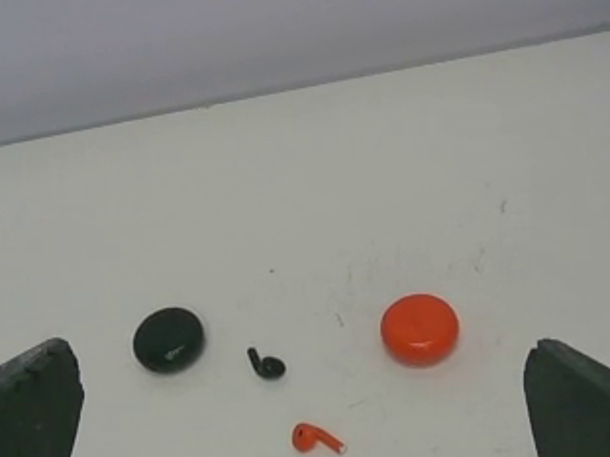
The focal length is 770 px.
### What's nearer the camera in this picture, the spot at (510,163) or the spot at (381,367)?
spot at (381,367)

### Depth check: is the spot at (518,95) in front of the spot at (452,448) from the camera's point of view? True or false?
false

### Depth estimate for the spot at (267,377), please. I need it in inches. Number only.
19

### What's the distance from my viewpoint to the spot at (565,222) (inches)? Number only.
21

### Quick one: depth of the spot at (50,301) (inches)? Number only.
23

